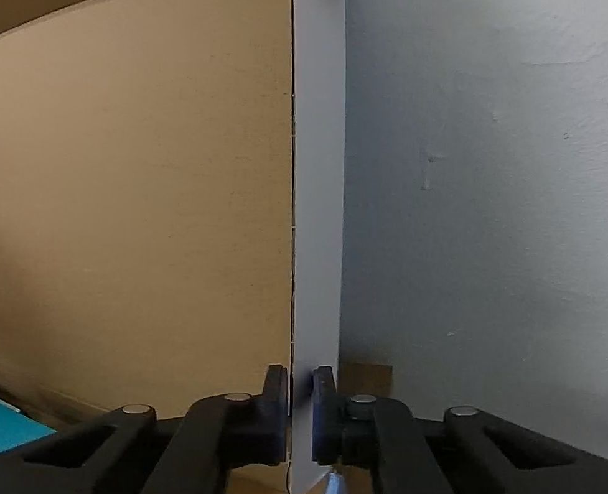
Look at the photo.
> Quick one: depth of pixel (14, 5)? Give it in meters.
Around 0.182 meters.
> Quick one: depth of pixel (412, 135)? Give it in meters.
Around 0.210 meters.
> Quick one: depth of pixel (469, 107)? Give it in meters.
Around 0.193 meters.
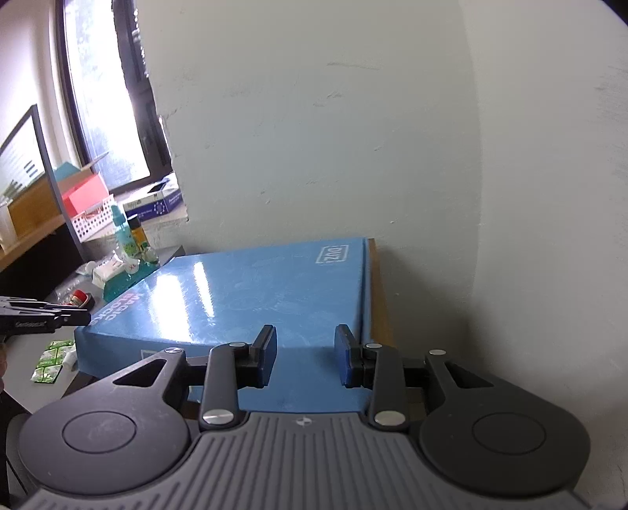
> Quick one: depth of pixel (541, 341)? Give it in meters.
Around 0.266 meters.
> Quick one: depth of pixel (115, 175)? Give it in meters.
Around 1.633 meters.
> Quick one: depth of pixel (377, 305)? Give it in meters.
Around 0.344 meters.
